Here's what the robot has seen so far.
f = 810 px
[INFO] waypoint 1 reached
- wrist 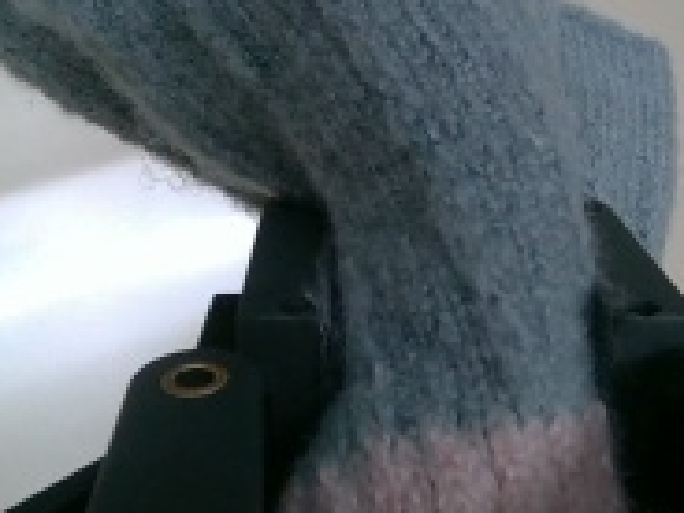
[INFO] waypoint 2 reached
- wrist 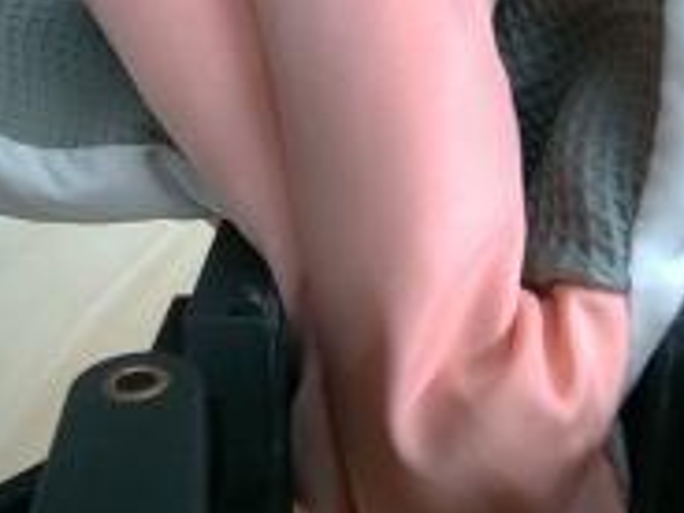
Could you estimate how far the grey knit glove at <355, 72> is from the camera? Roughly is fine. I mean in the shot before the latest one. 8 centimeters
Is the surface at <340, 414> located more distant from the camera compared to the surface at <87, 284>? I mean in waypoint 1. No
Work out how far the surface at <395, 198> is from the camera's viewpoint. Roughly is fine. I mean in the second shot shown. 7 centimeters
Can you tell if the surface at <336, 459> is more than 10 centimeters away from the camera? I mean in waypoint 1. No
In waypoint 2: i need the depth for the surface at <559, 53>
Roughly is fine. 8 centimeters
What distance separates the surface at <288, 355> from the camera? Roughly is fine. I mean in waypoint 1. 8 centimeters
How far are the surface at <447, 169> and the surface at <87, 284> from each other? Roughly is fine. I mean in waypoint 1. 17 centimeters
